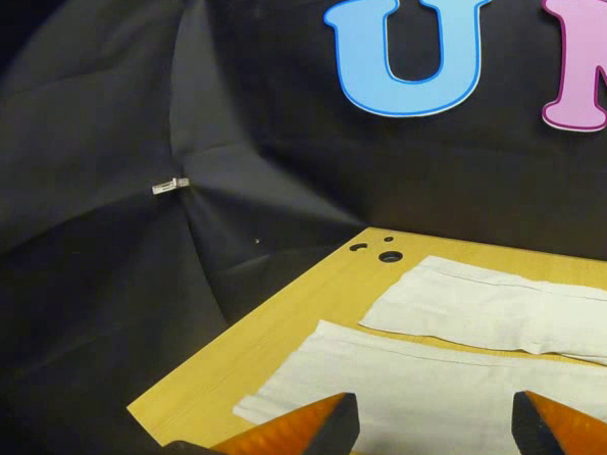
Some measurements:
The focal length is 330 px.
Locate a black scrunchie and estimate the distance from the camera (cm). This image doesn't seem to have a black scrunchie in it.
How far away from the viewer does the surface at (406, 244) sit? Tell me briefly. From where the picture was taken, the surface at (406, 244) is about 75 cm away.
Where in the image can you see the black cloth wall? (500, 185)
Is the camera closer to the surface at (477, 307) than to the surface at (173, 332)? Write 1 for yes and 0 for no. 1
